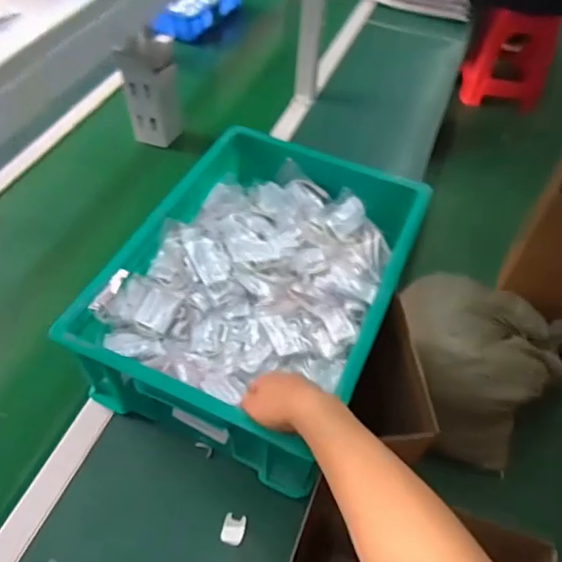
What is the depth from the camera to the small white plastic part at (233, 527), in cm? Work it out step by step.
Edges: (244, 515), (235, 546)
Real size across the view ~ 4.1 cm
Apparent size = sqrt((244 - 235)**2 + (546 - 515)**2) = 32 px
Focal length ~ 520 px
Depth = focal length * real size / apparent size = 520 * 4.1 / 32 = 66.6 cm
